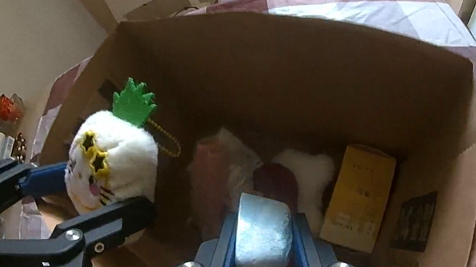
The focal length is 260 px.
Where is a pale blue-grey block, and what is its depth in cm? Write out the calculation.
Location: (263, 231)
Opposite edges: (235, 234), (292, 237)
Size in the image = √((292 - 235)² + (237 - 234)²) = 57 px
True size ≈ 2.4 cm
Depth = focal length · true size / size in the image = 260 · 2.4 / 57 = 10.9 cm
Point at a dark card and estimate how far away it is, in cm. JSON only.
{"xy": [413, 216], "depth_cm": 12.1}
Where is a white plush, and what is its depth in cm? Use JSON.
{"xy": [307, 172], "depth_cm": 19.9}
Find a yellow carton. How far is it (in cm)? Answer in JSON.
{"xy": [361, 193], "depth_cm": 18.8}
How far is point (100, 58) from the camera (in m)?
0.151
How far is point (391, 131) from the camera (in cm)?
16.4
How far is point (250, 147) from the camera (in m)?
0.250
